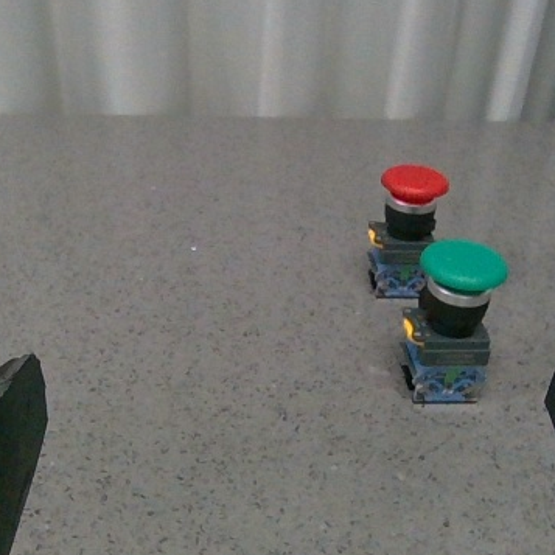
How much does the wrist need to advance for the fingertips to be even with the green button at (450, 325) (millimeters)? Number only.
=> 150
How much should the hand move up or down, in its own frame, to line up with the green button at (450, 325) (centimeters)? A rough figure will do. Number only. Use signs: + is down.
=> 11
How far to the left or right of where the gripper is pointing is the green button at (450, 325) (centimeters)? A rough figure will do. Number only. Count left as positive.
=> -9
